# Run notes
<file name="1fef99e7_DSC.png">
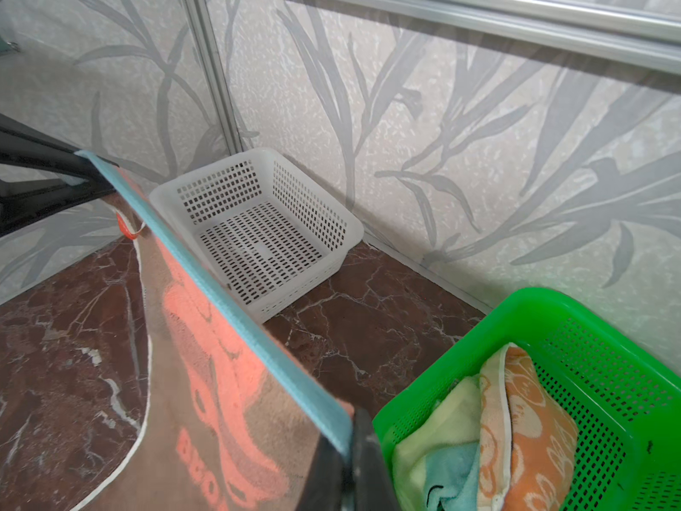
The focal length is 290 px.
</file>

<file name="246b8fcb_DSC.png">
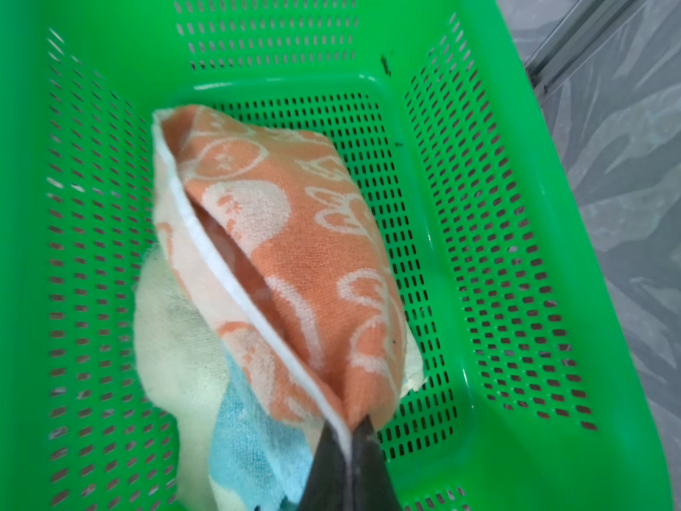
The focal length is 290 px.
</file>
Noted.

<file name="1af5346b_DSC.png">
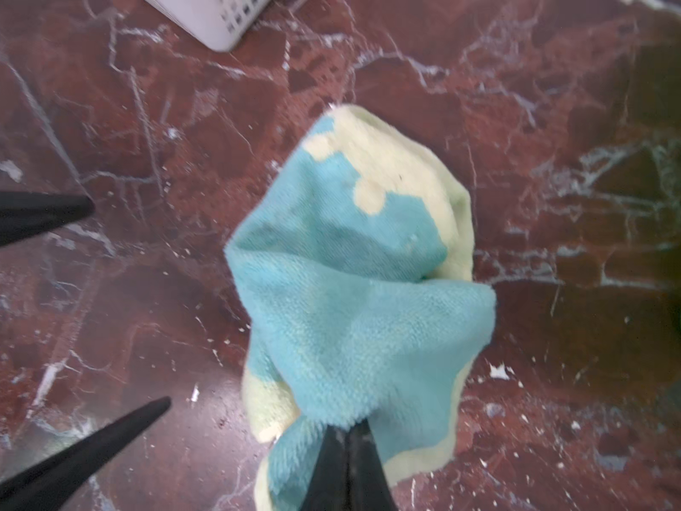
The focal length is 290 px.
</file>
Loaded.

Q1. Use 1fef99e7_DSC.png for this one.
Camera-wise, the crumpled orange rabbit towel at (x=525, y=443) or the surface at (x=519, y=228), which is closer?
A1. The crumpled orange rabbit towel at (x=525, y=443).

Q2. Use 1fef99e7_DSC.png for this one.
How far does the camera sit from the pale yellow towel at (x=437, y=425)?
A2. 36.3 cm.

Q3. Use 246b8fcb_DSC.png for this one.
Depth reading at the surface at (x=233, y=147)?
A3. 15.3 cm.

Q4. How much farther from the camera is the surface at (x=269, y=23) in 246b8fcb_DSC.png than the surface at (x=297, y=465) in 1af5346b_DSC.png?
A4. 12.5 cm.

